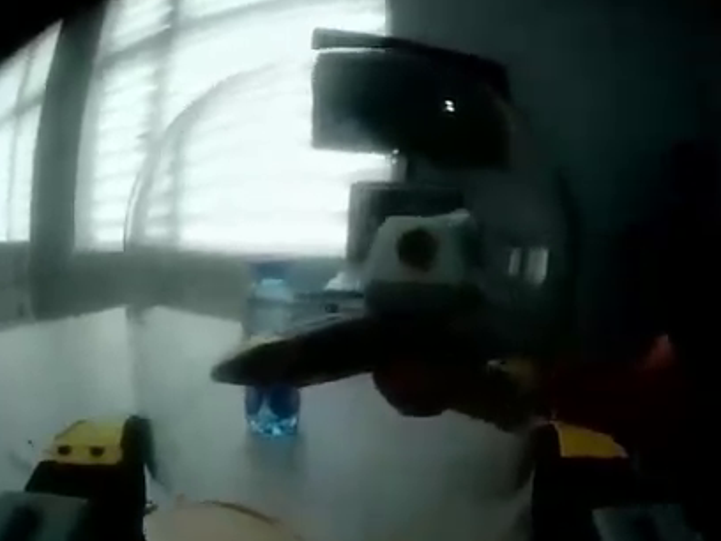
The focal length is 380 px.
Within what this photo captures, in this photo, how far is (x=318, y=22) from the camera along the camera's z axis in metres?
1.38

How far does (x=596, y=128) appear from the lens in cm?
105.3

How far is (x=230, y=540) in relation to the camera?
8.53 inches

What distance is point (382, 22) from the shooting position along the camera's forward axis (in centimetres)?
129.5

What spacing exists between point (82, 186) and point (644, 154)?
9.224 feet

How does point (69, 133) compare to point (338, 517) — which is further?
point (69, 133)

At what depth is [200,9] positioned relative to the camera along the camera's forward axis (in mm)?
1526

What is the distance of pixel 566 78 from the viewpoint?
3.518 feet

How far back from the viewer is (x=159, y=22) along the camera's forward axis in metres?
1.60

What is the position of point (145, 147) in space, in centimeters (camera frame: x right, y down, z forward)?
(-111.1, -63.9, 163.7)

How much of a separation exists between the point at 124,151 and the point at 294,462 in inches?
78.06

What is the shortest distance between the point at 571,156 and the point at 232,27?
162.6cm

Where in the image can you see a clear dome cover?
(232, 181)

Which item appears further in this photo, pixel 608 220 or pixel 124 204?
pixel 124 204

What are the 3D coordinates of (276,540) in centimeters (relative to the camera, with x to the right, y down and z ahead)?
(-6.0, 20.6, 22.5)

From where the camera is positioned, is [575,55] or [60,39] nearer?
[575,55]

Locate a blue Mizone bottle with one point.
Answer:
(274,412)

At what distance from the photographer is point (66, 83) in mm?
1813

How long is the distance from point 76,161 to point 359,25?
187.7 cm
